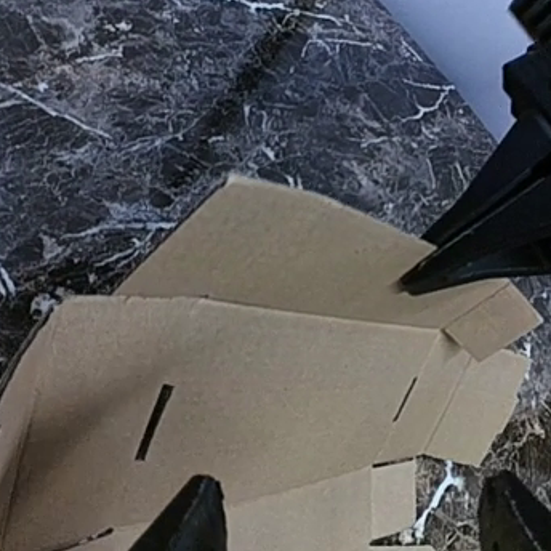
(1) Check whether the end effector's approach axis comes within 4 cm of the box seen at (305, 377).
Solution: no
(2) Would the gripper still be short of the box seen at (305, 377) after advancing 5.6 cm in the direction it points?
Solution: yes
